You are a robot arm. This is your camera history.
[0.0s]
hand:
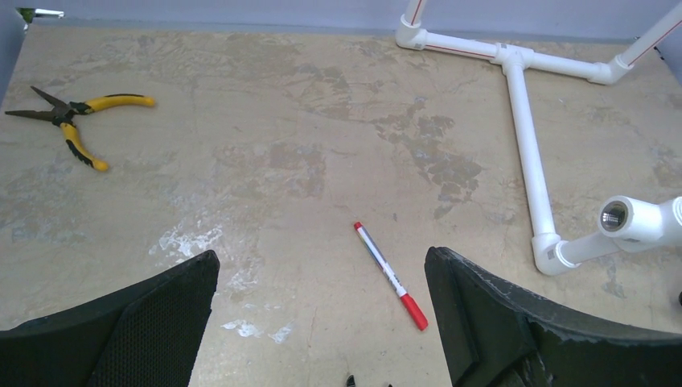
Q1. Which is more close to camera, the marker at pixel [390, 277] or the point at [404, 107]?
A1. marker at pixel [390, 277]

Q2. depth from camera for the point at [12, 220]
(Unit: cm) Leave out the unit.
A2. 36.8

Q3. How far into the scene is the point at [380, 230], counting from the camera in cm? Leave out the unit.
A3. 43.0

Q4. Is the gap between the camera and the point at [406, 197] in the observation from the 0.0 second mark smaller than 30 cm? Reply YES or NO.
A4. NO

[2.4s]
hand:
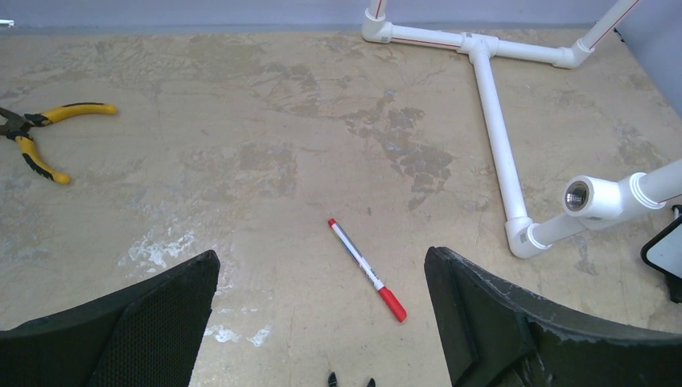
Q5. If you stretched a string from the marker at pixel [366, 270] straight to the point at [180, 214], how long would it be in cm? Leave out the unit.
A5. 22.4

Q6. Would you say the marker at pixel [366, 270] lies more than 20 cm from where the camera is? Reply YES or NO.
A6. YES

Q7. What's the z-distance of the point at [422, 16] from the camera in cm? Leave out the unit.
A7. 64.1

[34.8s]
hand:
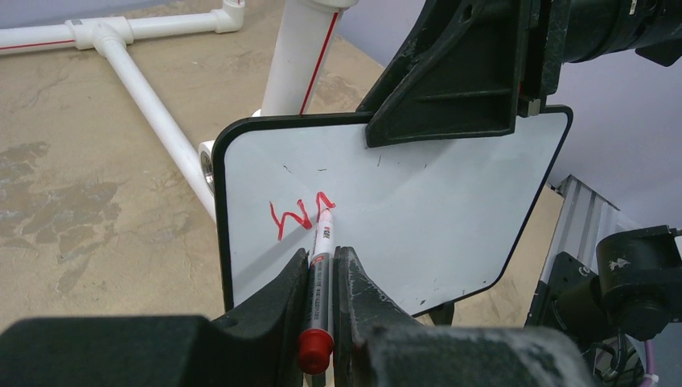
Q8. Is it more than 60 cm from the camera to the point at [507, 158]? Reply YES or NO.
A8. NO

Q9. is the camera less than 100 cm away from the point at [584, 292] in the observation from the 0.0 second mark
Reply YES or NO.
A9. YES

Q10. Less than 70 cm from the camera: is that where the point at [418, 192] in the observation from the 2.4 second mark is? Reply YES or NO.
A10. YES

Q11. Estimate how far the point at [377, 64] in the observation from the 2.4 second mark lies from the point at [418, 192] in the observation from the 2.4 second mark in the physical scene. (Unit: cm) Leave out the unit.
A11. 23.4

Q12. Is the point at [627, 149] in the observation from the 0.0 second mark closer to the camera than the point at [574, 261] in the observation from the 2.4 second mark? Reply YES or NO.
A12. NO

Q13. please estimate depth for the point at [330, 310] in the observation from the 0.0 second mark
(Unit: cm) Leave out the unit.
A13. 37.9

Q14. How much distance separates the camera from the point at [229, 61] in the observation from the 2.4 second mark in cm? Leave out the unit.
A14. 51.4

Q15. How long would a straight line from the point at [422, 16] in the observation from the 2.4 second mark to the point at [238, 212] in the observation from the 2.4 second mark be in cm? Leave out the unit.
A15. 50.0

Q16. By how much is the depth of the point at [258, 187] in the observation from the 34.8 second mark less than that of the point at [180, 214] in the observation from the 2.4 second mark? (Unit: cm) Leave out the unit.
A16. 21.1

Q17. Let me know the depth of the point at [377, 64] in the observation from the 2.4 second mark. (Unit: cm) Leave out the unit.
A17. 56.0

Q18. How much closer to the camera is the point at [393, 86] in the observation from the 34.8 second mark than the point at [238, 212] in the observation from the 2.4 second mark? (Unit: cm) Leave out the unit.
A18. 19.7

